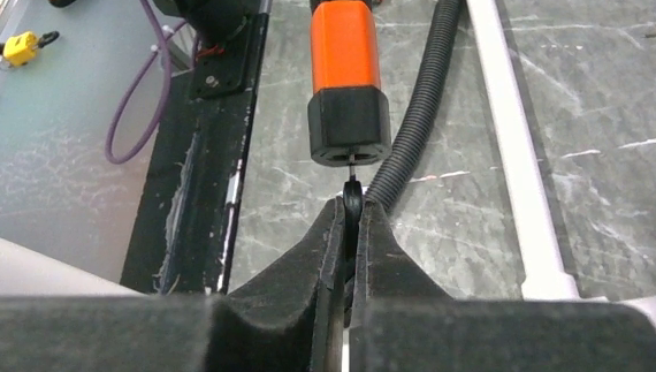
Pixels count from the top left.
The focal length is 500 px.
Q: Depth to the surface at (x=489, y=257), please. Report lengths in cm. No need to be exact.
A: About 36 cm from the camera.
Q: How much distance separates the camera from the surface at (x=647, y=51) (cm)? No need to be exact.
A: The surface at (x=647, y=51) sits about 37 cm away.
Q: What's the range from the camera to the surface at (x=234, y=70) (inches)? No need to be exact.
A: 22 in, roughly.
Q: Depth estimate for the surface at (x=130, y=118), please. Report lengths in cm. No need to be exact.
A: It's 62 cm away.
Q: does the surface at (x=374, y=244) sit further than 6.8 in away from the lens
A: No
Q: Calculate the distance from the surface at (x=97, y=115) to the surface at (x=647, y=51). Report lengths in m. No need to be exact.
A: approx 0.61 m
